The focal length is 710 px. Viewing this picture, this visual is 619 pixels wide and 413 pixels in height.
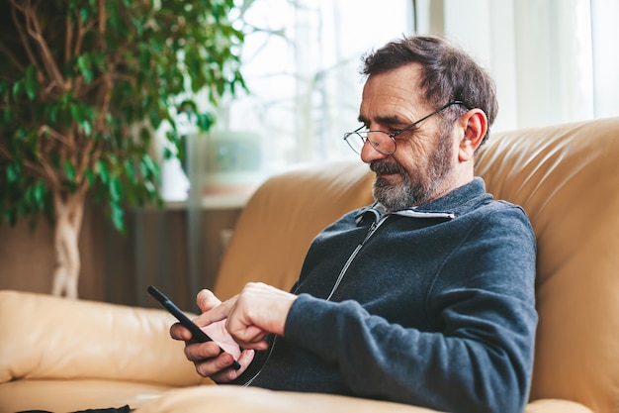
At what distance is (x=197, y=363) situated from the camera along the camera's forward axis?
3.81 feet

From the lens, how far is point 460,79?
3.94 feet

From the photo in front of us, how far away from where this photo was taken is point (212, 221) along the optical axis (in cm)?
285

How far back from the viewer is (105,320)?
1.70 m

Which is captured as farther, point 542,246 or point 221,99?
point 221,99

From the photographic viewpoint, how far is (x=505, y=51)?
167 centimetres

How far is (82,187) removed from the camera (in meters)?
2.56

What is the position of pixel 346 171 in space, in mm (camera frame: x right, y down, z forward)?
(92, -86, 1757)

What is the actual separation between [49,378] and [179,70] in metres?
1.21

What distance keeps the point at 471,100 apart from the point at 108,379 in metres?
1.05

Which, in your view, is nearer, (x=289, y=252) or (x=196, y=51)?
(x=289, y=252)

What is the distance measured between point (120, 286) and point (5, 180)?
3.24 feet

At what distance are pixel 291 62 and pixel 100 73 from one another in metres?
0.76

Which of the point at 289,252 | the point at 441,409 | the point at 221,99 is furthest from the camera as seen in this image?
the point at 221,99

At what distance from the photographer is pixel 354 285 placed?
1144 millimetres

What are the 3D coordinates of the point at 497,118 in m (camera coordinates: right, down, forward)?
(0.45, -0.21, 1.68)

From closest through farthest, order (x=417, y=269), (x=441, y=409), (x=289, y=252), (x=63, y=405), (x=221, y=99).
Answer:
(x=441, y=409)
(x=417, y=269)
(x=63, y=405)
(x=289, y=252)
(x=221, y=99)

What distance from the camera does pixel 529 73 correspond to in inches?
62.7

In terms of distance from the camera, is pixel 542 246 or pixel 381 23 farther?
pixel 381 23

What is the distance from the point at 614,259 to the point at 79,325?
3.92ft

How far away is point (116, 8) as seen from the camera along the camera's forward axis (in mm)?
2305

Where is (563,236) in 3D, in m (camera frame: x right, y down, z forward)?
(0.40, 0.05, 1.11)

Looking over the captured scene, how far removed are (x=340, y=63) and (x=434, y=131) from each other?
1.14 meters
